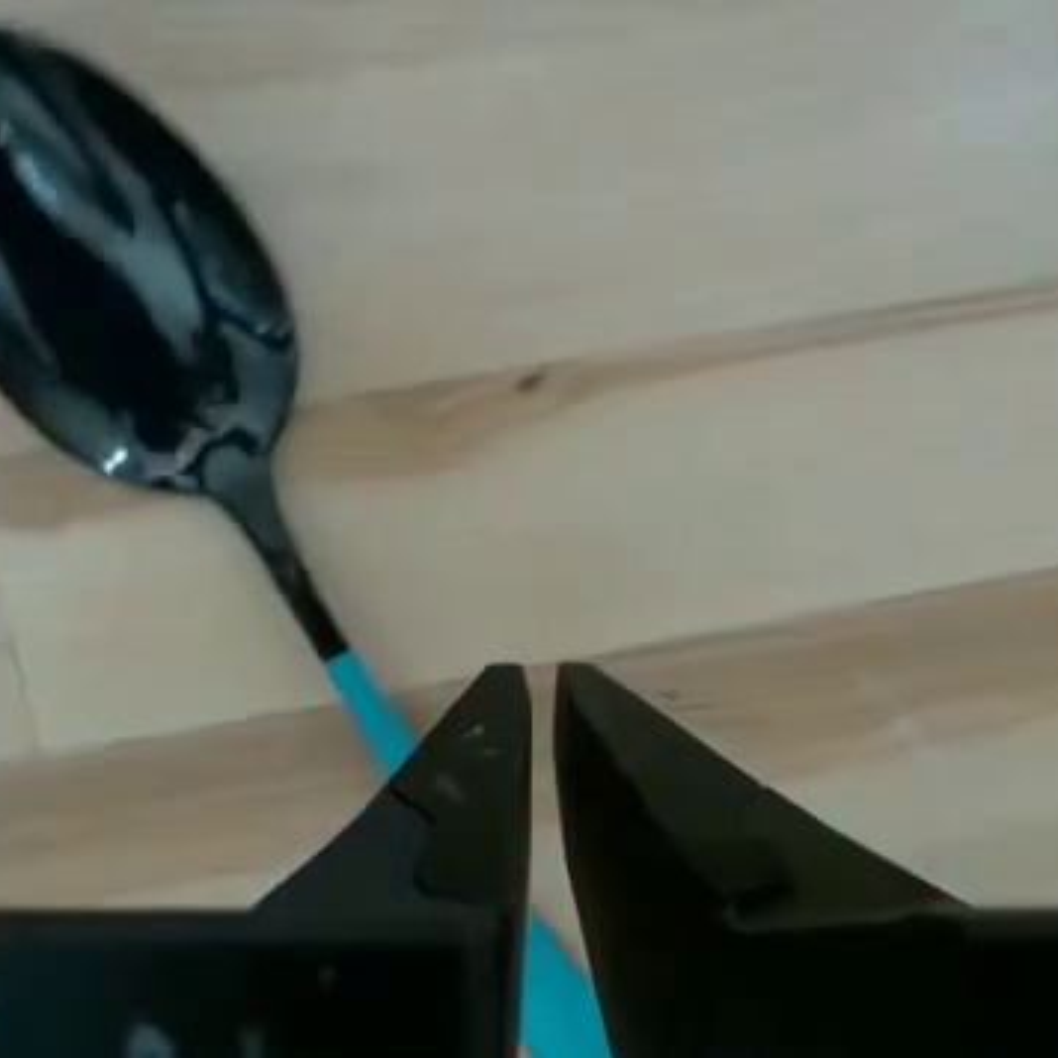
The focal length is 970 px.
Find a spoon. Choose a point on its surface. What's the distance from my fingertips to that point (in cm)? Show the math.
Where the fingertips would meet: pixel (534, 714), depth ≈ 11.0 cm
Spoon: pixel (129, 340), depth ≈ 14.1 cm
Forward = object depth − fingertip depth = 14.1 − 11.0 = 3.1 cm
Right of the fingertips ≈ -5.6 cm
Down from the fingertips ≈ -4.9 cm
Straight-line distance = √(forward² + right² + down²) = √(3.1² + (-5.6)² + (-4.9)²) = 8.1 cm
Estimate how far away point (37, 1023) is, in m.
0.04
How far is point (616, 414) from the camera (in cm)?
15.9
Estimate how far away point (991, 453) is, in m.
0.17
